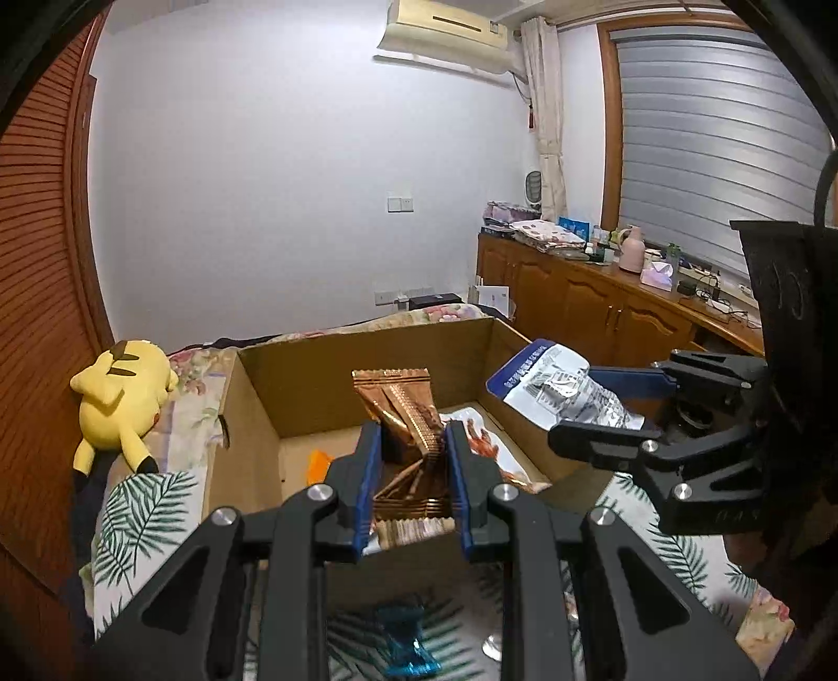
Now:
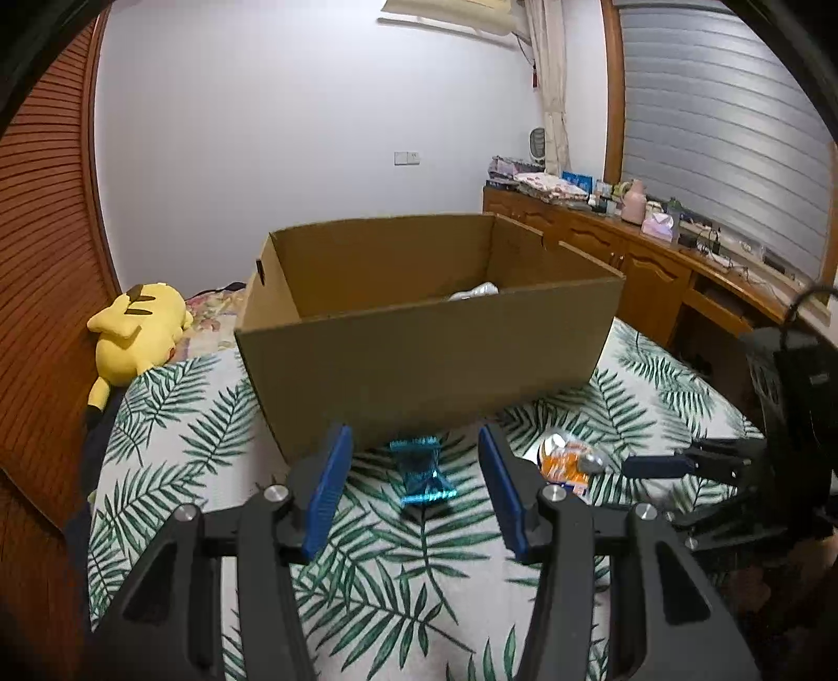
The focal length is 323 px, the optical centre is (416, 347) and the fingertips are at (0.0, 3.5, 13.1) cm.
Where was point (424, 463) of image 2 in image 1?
[409, 636]
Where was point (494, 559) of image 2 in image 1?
out of view
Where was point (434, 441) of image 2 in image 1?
[418, 610]
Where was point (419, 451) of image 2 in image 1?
[403, 619]
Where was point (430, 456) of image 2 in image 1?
[414, 625]
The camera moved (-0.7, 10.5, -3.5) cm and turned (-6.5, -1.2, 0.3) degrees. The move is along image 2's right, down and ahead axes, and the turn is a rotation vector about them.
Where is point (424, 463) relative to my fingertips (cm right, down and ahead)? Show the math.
Match in image 1: (409, 636)
Lens distortion: too large to triangulate
Depth ≈ 21.9 cm
Right of the camera ≈ 0.6 cm
Down from the camera ≈ 8.2 cm
Offset = (right, down, depth) − fingertips = (0.6, 8.2, 21.9) − (0.0, 3.5, 13.1) = (0.6, 4.7, 8.8) cm
Between the fingers? no
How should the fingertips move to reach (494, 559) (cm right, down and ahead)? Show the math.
Match in image 1: out of view, so can't triangulate
Depth ≈ 16.8 cm
Right of the camera ≈ 4.9 cm
Down from the camera ≈ 13.4 cm
Offset = (right, down, depth) − fingertips = (4.9, 13.4, 16.8) − (0.0, 3.5, 13.1) = (4.9, 9.9, 3.7) cm
Between the fingers? no
